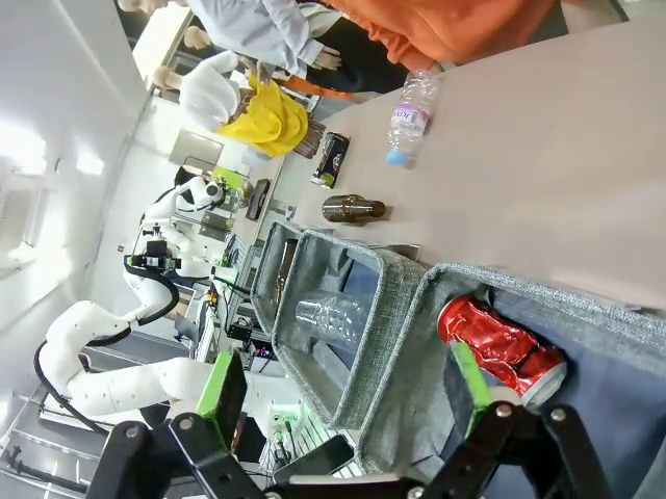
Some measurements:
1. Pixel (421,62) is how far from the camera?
approximately 24 inches
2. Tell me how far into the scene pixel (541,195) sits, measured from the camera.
approximately 13 inches
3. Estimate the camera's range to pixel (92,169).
approximately 141 inches
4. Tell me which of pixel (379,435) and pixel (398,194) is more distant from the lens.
pixel (398,194)
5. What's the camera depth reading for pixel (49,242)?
approximately 115 inches
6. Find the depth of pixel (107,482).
approximately 3 inches
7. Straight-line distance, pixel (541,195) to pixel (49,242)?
approximately 155 inches
